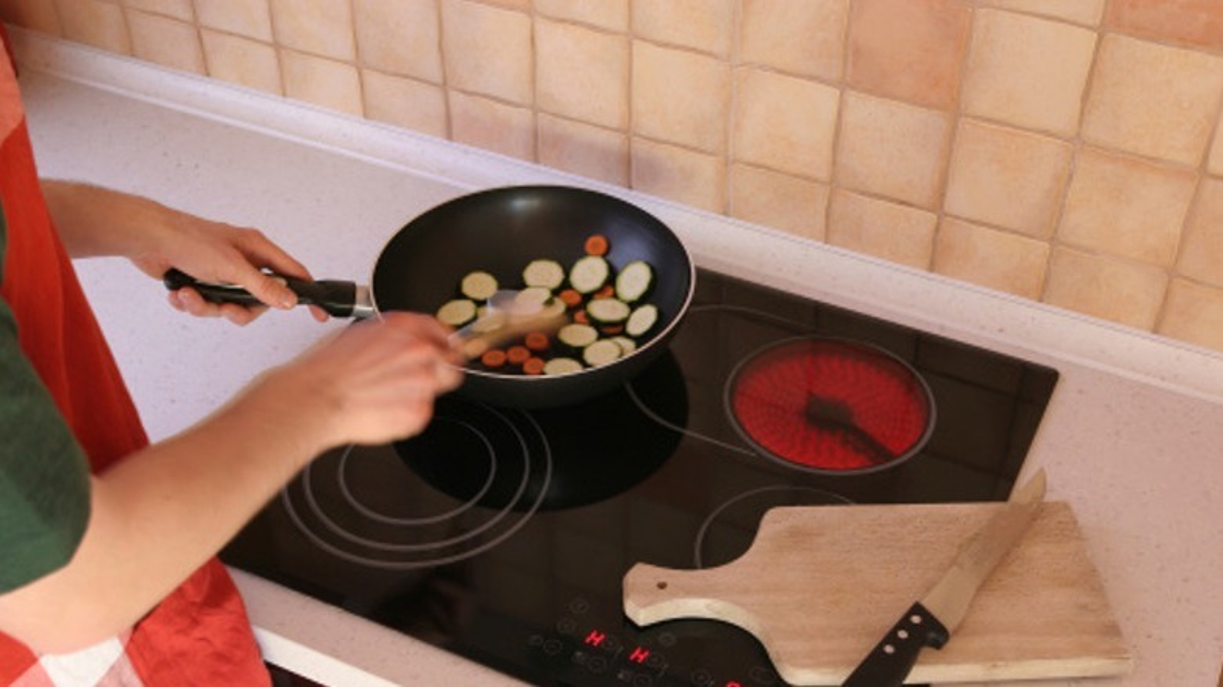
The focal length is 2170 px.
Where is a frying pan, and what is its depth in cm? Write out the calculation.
Location: (505, 256)
Edge pixels: (166, 275), (693, 275)
Apparent size = 693 - 166 = 527 px
Physical size: about 45.0 cm
Depth = focal length * physical size / apparent size = 2170 * 45.0 / 527 = 185.3 cm
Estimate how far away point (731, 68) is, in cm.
182.9
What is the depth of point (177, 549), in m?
1.327
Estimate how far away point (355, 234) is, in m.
1.964
